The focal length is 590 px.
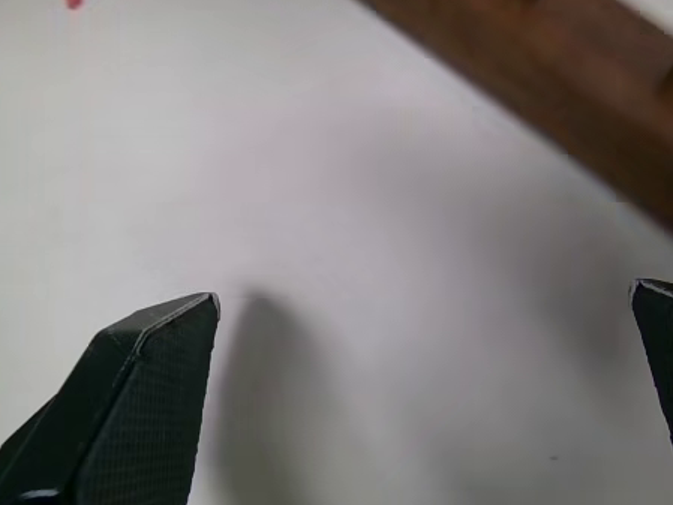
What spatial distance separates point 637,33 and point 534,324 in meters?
0.066

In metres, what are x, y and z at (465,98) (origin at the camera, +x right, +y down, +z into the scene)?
(0.030, -0.036, 0.137)

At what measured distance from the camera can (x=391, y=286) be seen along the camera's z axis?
0.387 ft

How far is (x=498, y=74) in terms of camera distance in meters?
0.132

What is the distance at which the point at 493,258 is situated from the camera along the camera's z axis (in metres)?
0.119

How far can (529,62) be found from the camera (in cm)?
12.4

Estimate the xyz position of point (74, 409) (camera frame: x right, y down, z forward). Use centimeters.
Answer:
(-2.8, 1.7, 6.4)

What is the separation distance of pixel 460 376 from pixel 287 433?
1.33 inches

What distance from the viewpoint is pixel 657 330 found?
89 mm

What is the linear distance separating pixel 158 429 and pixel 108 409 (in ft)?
0.039

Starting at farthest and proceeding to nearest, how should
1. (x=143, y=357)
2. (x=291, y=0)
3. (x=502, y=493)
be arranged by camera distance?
1. (x=291, y=0)
2. (x=502, y=493)
3. (x=143, y=357)

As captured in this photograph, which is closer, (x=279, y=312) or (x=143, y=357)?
(x=143, y=357)

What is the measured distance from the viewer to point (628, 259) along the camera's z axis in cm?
11.5

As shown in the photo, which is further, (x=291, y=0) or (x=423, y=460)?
(x=291, y=0)

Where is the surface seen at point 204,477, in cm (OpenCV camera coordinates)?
(-2.3, 4.0, 10.4)

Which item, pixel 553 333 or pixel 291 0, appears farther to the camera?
pixel 291 0

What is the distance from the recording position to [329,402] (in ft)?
0.358

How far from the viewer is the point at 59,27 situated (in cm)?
15.5

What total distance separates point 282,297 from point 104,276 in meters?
0.037

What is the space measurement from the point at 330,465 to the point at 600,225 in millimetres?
72

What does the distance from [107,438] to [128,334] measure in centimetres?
1.6

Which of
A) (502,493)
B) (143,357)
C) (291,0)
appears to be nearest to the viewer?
(143,357)

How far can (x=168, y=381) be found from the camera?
0.079 meters
